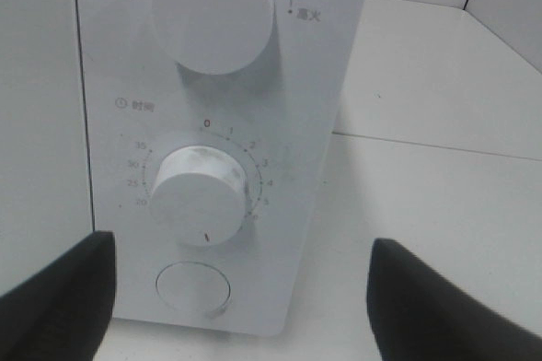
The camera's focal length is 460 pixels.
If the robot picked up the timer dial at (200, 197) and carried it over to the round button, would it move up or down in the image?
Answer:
Down
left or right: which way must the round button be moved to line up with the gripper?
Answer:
Right
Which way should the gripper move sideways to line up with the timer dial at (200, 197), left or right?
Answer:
Left
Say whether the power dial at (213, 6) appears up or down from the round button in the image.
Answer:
Up
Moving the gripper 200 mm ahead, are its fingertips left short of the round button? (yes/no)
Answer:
No
